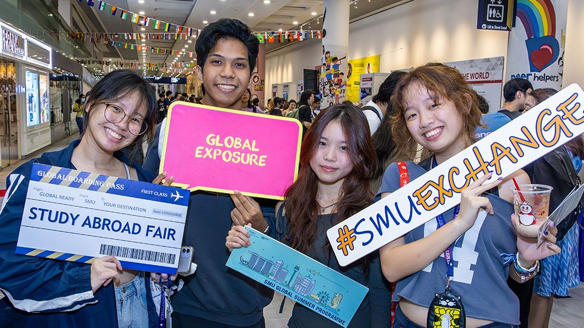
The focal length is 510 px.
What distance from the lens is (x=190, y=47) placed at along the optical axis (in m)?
27.9

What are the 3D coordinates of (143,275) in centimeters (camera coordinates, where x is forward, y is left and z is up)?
(167, 50, -37)

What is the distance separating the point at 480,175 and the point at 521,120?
0.19 meters

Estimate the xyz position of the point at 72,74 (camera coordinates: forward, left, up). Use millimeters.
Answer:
(20858, 9051, 3672)

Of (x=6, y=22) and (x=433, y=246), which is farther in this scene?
(x=6, y=22)

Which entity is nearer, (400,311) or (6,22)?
(400,311)

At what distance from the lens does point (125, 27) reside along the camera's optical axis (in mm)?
22407

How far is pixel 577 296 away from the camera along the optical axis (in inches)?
187

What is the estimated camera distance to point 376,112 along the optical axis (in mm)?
3494

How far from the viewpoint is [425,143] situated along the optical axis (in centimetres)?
149

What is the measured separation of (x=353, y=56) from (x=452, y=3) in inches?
241

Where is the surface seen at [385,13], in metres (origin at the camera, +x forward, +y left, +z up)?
(14.37, -2.62, 4.22)

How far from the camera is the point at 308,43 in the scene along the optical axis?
2144 centimetres

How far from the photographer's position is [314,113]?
9382 mm

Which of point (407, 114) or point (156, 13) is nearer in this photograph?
point (407, 114)

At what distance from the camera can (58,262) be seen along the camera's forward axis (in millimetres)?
1483

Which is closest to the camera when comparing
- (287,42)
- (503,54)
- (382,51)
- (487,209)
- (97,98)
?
(487,209)

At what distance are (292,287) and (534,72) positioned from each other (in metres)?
5.78

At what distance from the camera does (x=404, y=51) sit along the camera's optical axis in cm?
1317

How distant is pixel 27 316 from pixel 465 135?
55.5 inches

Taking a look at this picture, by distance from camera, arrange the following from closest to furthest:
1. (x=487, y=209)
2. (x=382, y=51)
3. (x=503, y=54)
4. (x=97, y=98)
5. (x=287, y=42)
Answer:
(x=487, y=209) → (x=97, y=98) → (x=503, y=54) → (x=382, y=51) → (x=287, y=42)

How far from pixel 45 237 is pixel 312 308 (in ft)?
2.74

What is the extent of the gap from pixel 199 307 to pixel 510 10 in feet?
20.1
